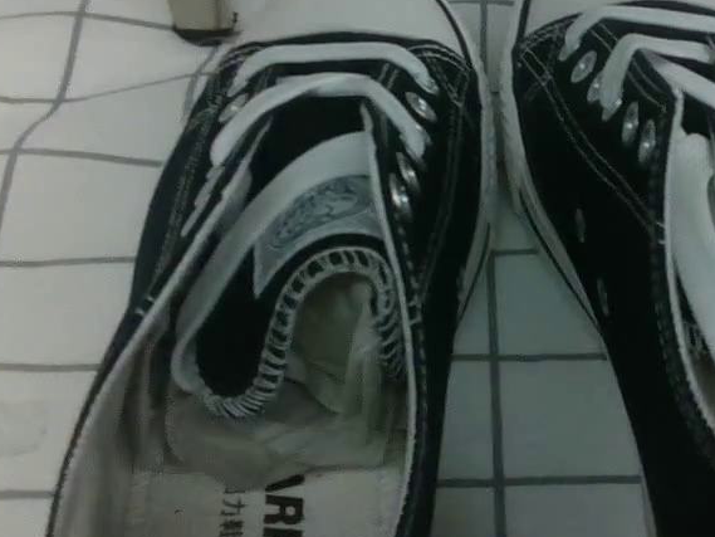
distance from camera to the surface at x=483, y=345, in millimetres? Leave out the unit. 310
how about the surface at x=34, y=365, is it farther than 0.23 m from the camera yes
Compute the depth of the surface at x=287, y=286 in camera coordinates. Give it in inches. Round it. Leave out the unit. 8
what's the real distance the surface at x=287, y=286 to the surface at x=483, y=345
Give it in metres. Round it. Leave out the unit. 0.11
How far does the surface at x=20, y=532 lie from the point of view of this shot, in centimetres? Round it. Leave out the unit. 28
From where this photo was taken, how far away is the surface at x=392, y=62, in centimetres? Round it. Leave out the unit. 30
